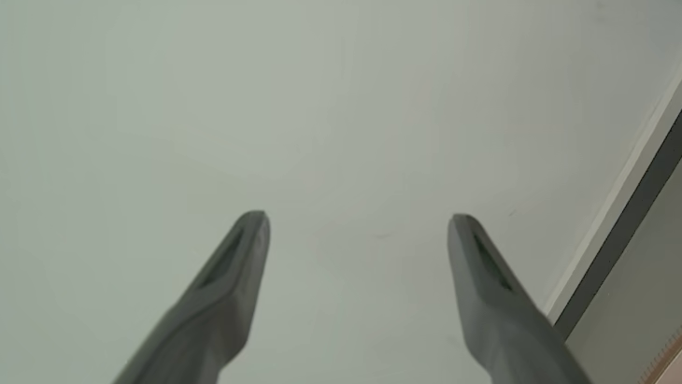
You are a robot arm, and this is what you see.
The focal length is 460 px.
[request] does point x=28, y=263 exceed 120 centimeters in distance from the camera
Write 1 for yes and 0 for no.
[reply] 0
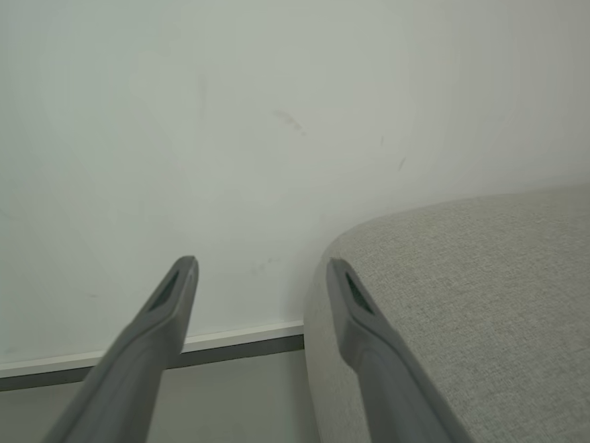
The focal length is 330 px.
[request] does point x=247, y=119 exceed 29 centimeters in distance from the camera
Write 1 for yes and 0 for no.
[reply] 1
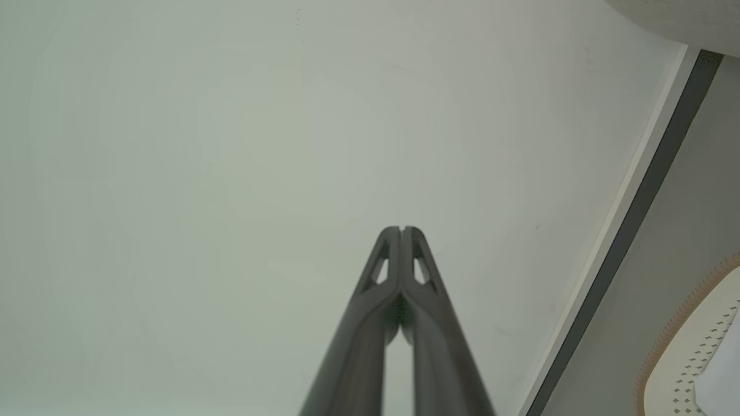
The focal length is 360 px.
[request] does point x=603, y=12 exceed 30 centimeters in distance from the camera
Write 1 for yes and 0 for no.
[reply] 1
